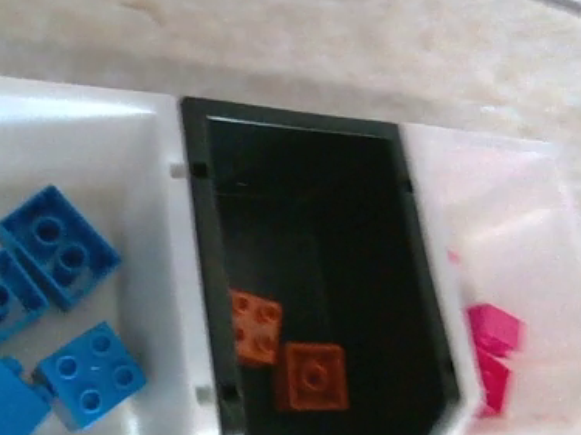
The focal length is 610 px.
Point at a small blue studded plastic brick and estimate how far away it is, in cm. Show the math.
Pixel: (92, 375)
Endpoints: (52, 402), (126, 350)
Span in the image = √((126 - 52)² + (402 - 350)²) = 90 px
Actual span ≈ 3.5 cm
Distance = focal length · actual span / span in the image = 610 · 3.5 / 90 = 23.7 cm
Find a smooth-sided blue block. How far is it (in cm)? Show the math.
Pixel: (61, 248)
Endpoints: (20, 206), (93, 286)
Span in the image = √((93 - 20)² + (286 - 206)²) = 108 px
Actual span ≈ 4.8 cm
Distance = focal length · actual span / span in the image = 610 · 4.8 / 108 = 27.1 cm
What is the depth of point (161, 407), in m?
0.246
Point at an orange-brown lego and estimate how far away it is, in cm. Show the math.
Pixel: (312, 383)
Endpoints: (276, 376), (346, 376)
Span in the image = 346 - 276 = 70 px
Actual span ≈ 3.6 cm
Distance = focal length · actual span / span in the image = 610 · 3.6 / 70 = 31.4 cm
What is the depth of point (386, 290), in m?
0.304
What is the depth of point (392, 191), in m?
0.300
